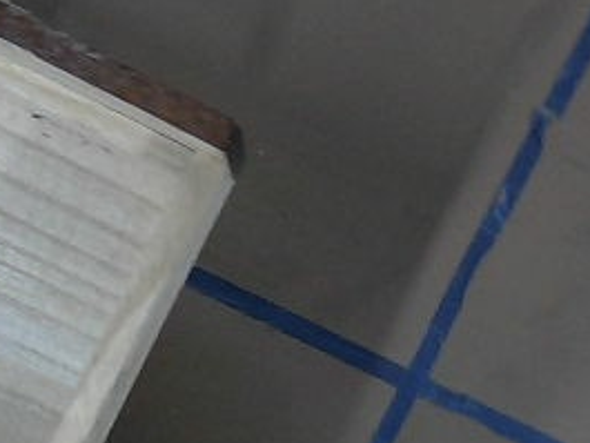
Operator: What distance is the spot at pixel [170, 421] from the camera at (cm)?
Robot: 46.4
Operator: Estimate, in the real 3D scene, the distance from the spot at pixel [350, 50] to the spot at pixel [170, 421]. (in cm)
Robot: 18.3
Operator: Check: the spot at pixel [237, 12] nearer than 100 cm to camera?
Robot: Yes.
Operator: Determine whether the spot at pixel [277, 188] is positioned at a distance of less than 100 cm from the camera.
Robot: Yes.
